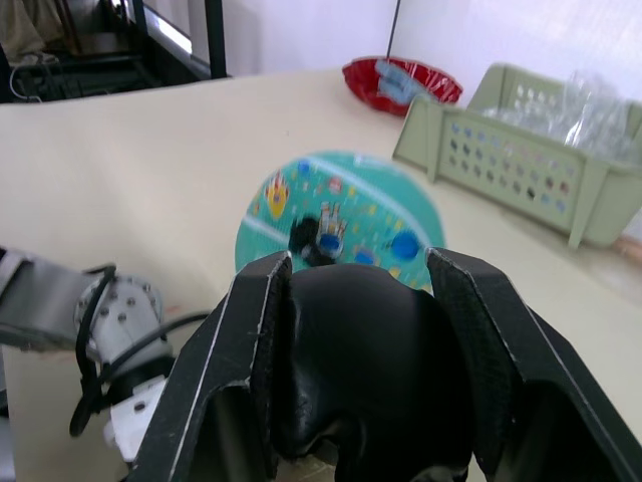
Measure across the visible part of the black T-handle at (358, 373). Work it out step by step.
Real size: about 3.3 cm
Endpoints: (281, 373), (466, 373)
Apparent size = 466 - 281 = 185 px
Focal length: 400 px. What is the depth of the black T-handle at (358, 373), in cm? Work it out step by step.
Distance from the camera = focal length * real size / apparent size = 400 * 3.3 / 185 = 7.1 cm
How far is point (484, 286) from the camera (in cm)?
6.7
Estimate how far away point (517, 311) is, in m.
0.063
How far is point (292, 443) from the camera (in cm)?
6.2
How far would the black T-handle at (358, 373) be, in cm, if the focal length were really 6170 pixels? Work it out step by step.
Distance from the camera = focal length * real size / apparent size = 6170 * 3.3 / 185 = 110.1 cm
